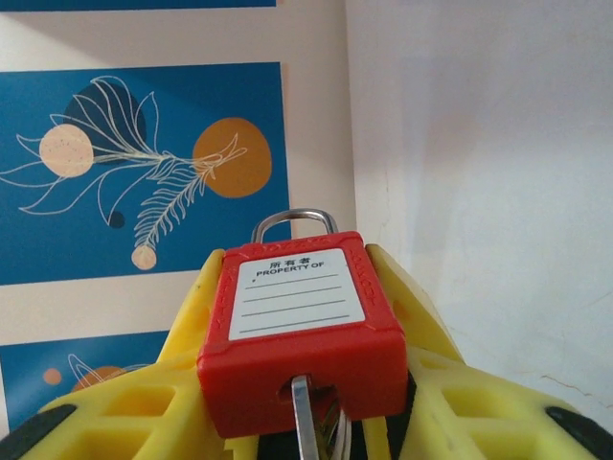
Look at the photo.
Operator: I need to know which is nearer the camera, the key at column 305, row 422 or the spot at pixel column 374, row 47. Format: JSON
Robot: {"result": "key at column 305, row 422"}
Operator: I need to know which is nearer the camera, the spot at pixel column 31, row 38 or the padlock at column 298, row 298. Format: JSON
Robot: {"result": "padlock at column 298, row 298"}
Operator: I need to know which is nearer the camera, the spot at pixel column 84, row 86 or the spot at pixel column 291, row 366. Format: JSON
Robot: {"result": "spot at pixel column 291, row 366"}
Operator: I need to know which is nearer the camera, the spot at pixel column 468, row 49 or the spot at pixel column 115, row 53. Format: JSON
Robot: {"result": "spot at pixel column 468, row 49"}
